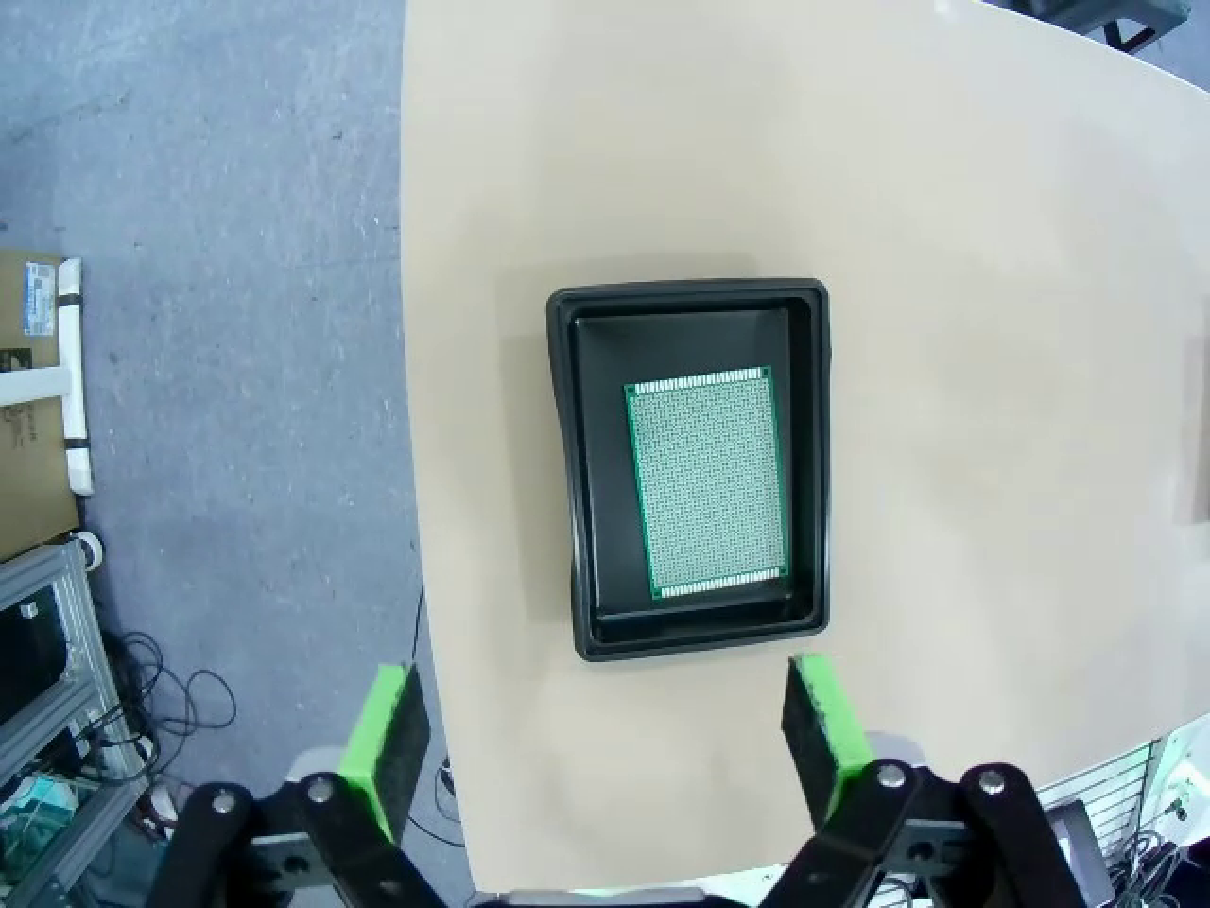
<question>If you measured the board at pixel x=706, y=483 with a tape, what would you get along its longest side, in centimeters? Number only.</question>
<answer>11.8</answer>
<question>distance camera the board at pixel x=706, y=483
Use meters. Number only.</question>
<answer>0.361</answer>
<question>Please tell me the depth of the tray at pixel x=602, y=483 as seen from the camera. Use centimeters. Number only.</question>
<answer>35.5</answer>
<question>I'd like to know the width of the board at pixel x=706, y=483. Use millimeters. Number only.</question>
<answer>78</answer>
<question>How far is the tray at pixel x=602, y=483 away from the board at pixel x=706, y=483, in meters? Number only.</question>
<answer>0.056</answer>
